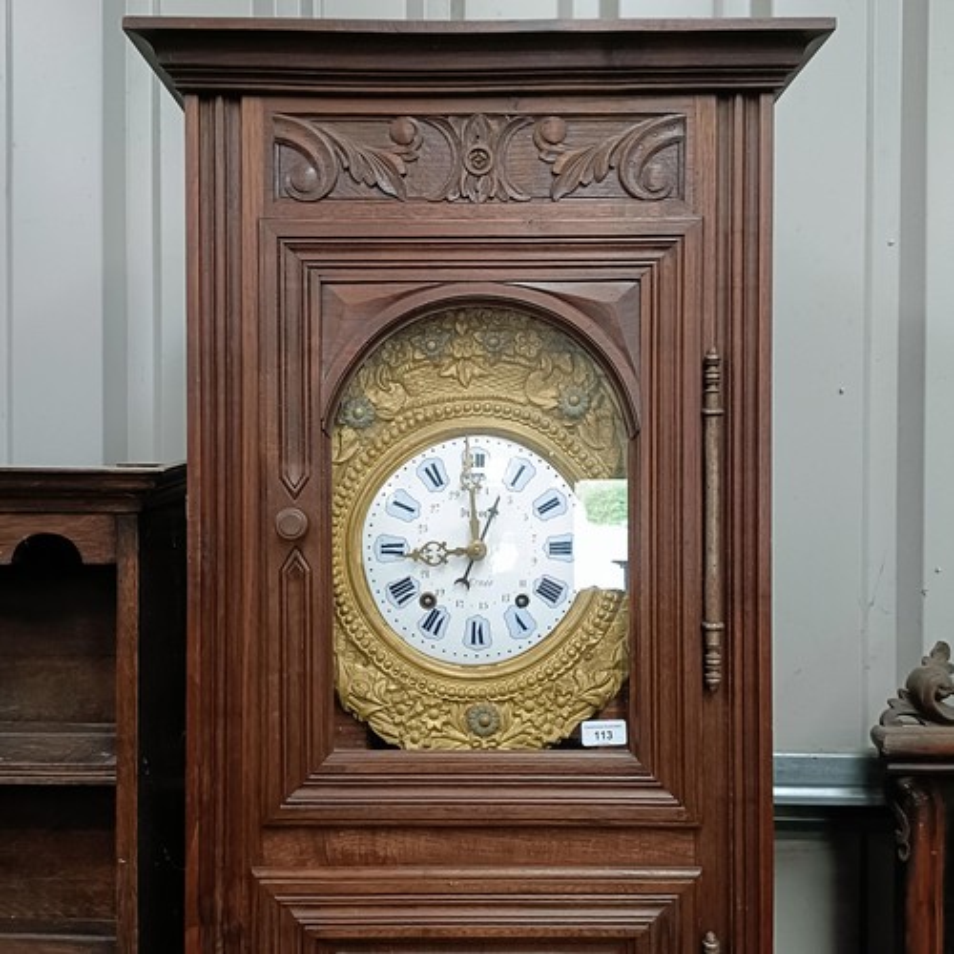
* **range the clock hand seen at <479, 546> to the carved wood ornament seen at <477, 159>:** 0.38 m
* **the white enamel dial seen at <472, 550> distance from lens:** 1.75 m
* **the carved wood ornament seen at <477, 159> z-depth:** 1.71 m
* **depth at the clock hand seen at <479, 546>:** 1.75 m
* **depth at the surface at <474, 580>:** 1.76 m
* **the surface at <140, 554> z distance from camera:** 1.81 m
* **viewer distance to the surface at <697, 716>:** 1.71 m
